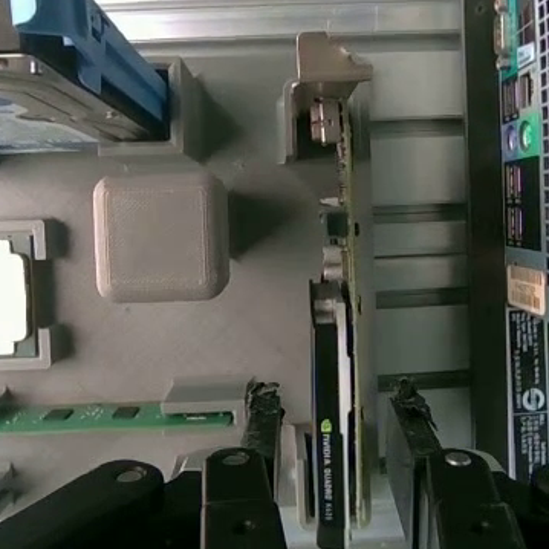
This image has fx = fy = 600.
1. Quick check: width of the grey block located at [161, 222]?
Approximately 3.0 centimetres
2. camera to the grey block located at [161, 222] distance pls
Approximately 13.4 centimetres
